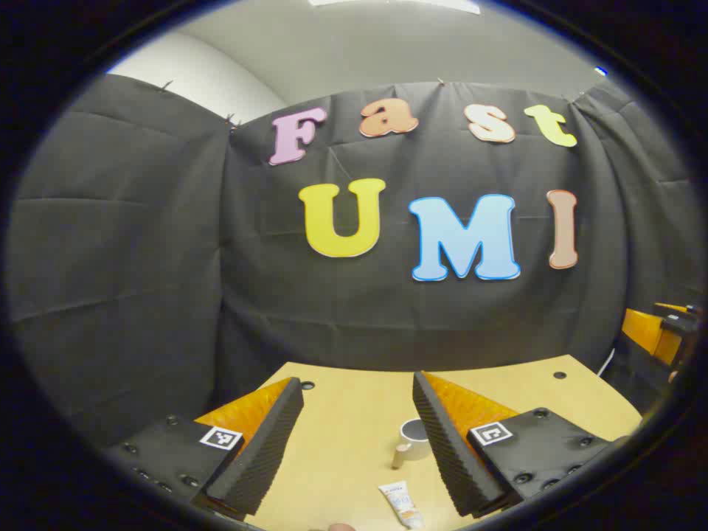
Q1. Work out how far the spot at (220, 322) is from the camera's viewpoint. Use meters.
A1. 0.905 m

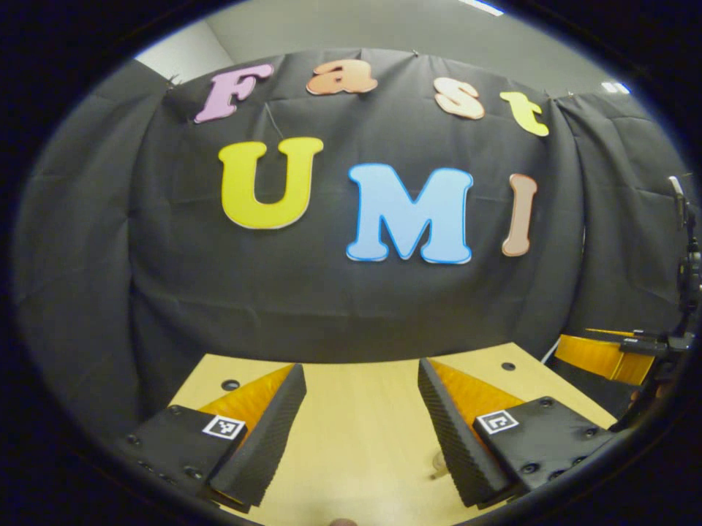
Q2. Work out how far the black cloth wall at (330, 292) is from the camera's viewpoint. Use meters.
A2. 0.557 m

